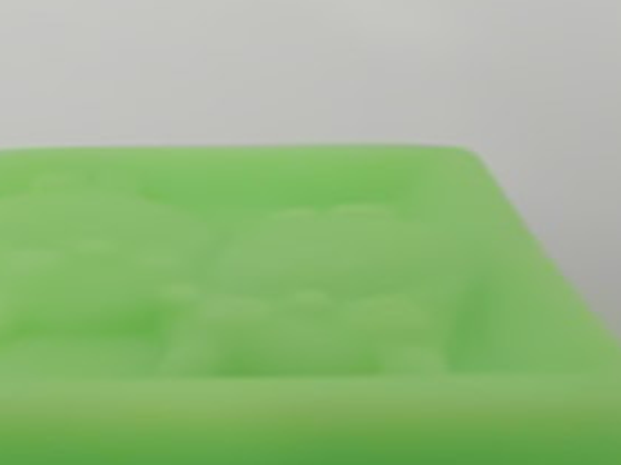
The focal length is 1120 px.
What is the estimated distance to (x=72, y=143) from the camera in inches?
9.21

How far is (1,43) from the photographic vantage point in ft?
0.741

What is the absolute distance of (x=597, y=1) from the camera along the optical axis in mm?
234

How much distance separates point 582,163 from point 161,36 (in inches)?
3.67

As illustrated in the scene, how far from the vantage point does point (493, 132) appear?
0.793 feet

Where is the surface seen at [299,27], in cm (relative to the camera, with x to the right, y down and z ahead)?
(-0.2, -4.2, 23.0)

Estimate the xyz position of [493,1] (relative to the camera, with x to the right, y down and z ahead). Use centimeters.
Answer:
(3.7, -4.7, 23.2)

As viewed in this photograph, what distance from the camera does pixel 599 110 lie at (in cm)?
24.2

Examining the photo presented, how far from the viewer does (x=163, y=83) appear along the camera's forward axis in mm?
232

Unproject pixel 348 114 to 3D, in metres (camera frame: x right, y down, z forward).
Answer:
(0.008, -0.025, 0.237)

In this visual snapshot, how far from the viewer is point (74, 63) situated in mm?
229

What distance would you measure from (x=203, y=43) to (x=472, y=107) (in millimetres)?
58

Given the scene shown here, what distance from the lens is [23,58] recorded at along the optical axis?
0.746 ft

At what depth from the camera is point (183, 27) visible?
228mm
